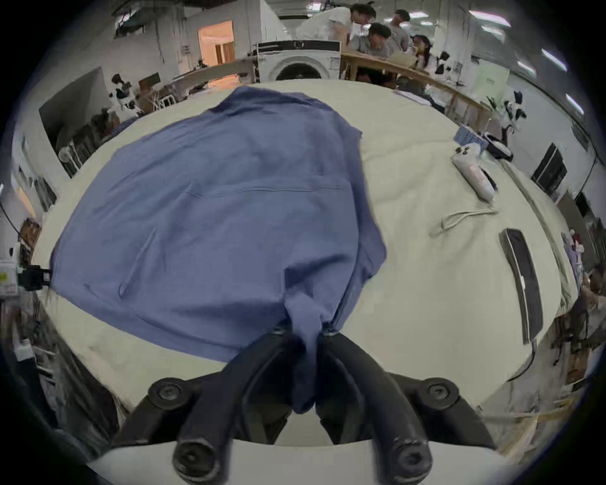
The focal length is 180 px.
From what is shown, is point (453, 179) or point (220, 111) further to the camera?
point (220, 111)

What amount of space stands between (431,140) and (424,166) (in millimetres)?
151

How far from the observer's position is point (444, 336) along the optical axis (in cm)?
9.8

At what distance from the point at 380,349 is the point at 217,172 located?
0.241 meters

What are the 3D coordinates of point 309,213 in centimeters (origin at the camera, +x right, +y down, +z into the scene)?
(0.5, -2.4, 14.8)

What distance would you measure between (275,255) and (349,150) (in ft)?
0.564

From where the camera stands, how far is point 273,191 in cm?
17.3

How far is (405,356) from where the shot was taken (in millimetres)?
95

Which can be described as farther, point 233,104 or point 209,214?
point 233,104

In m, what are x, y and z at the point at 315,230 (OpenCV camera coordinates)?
(0.009, -0.009, 0.134)

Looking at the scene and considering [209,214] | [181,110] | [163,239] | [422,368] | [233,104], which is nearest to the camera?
[422,368]

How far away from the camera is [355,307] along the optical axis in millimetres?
115

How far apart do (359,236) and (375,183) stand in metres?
0.077

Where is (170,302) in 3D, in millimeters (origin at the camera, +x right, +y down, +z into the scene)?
(-98, 44, 104)

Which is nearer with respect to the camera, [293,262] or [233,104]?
[293,262]

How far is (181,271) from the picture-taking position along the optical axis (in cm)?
11.9

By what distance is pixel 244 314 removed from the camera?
10.7cm

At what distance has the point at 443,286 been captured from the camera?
119 millimetres

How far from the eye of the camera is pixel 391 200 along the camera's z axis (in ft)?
0.549

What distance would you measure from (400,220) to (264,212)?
12.5cm

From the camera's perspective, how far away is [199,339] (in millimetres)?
98

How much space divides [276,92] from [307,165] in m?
0.244

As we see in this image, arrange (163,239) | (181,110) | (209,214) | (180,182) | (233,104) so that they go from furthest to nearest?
(181,110)
(233,104)
(180,182)
(209,214)
(163,239)
